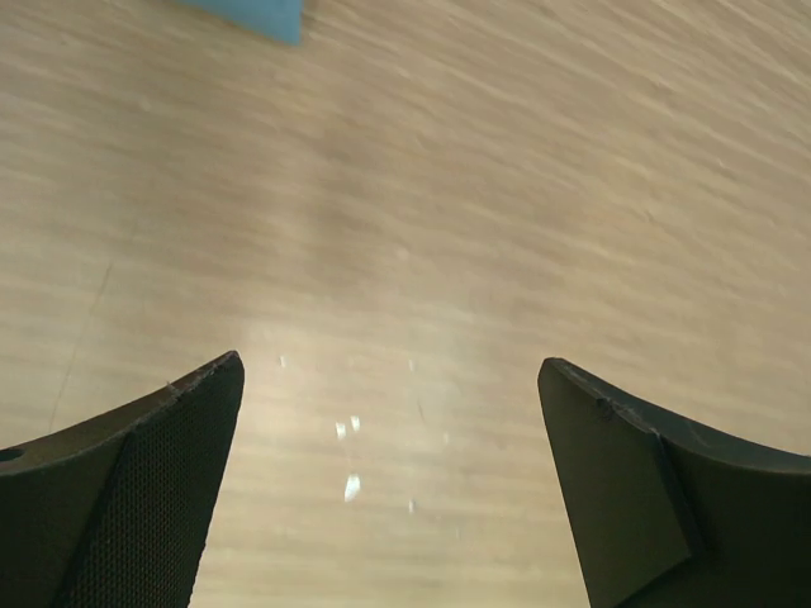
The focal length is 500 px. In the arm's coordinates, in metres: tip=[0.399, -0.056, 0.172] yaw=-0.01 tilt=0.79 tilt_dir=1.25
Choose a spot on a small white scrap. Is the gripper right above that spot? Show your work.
Small white scrap: pixel (352, 481)
Where the gripper would land: (320, 304)
Error right in the picture ≈ 0.018 m
Error up in the picture ≈ -0.118 m
Picture right, in the arm's axes = (cos(yaw), sin(yaw)) = (cos(-0.01), sin(-0.01)) = (1.000, -0.010)
Picture up, in the arm's axes = (-sin(yaw), cos(yaw)) = (0.010, 1.000)
Move = error right × picture right + error up × picture up = 0.018 × (1.000, -0.010) + (-0.118) × (0.010, 1.000) = (0.017, -0.118) m
Goal = tip + move = (0.399, -0.056) + (0.017, -0.118) = (0.416, -0.174) m
Distance to move = √(0.017² + (-0.118)²) = 0.119 m
Lined up (within 0.02 m)? 0.119 ≥ 0.02, so no
